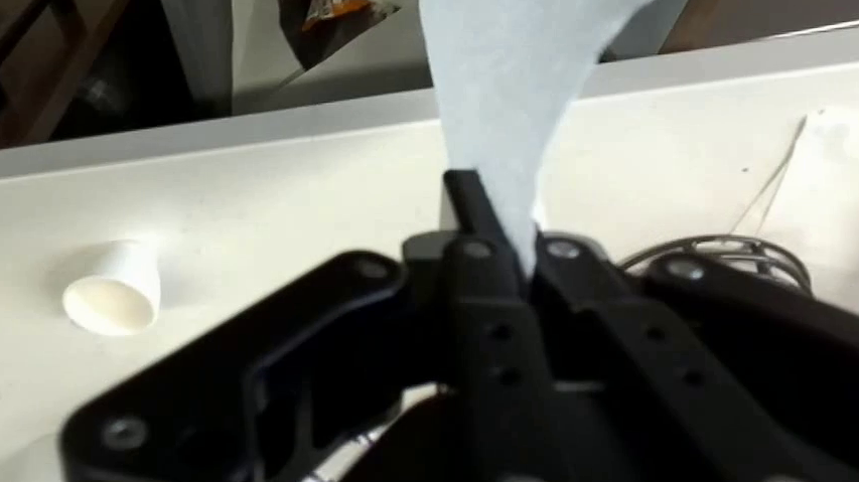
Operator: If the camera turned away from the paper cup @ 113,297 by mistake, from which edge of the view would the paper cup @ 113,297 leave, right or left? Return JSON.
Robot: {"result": "left"}
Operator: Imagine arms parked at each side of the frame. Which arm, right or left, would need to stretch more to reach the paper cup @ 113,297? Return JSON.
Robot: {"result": "right"}
